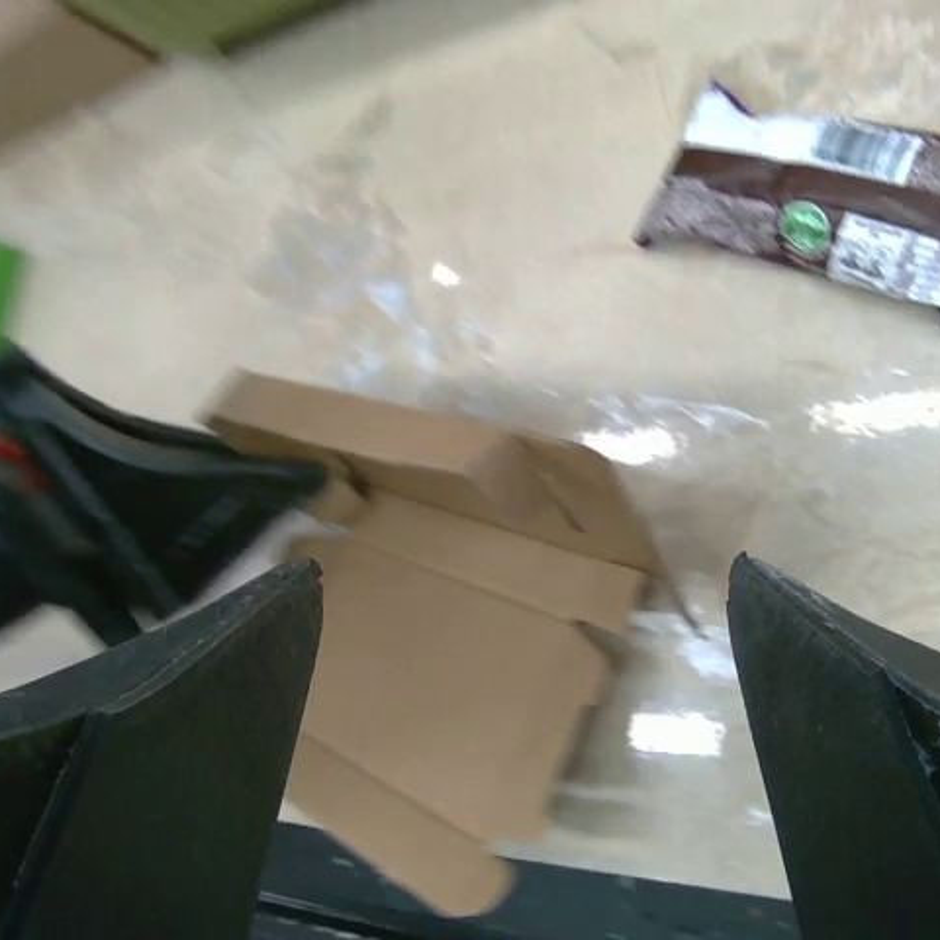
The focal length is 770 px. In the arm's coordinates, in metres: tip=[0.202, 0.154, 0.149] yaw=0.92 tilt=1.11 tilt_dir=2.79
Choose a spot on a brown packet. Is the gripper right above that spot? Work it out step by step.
Brown packet: pixel (917, 216)
Going straight down, the gripper lands at: (726, 583)
Error right in the image ≈ 0.069 m
Error up in the image ≈ 0.107 m
Image right, in the arm's axes = (cos(yaw), sin(yaw)) = (cos(0.92), sin(0.92)) = (0.606, 0.796)
Image up, in the arm's axes = (-sin(yaw), cos(yaw)) = (-0.796, 0.606)
Move = error right * image right + error up * image up = 0.069 * (0.606, 0.796) + 0.107 * (-0.796, 0.606) = (-0.043, 0.120) m
Goal = tip + move = (0.202, 0.154) + (-0.043, 0.120) = (0.159, 0.274) m
Length of the move = sqrt((-0.043)^2 + 0.120^2) = 0.127 m
Lined up (within 0.02 m)? 0.127 >= 0.02, so no
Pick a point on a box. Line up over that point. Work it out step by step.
Box: pixel (492, 566)
Going straight down, the gripper lands at: (726, 583)
Error right in the image ≈ -0.092 m
Error up in the image ≈ 0.008 m
Image right, in the arm's axes = (cos(yaw), sin(yaw)) = (cos(0.92), sin(0.92)) = (0.606, 0.796)
Image up, in the arm's axes = (-sin(yaw), cos(yaw)) = (-0.796, 0.606)
Move = error right * image right + error up * image up = -0.092 * (0.606, 0.796) + 0.008 * (-0.796, 0.606) = (-0.062, -0.068) m
Goal = tip + move = (0.202, 0.154) + (-0.062, -0.068) = (0.140, 0.086) m
Length of the move = sqrt((-0.062)^2 + (-0.068)^2) = 0.092 m
Lined up to begin with (within 0.02 m)? 0.092 >= 0.02, so no
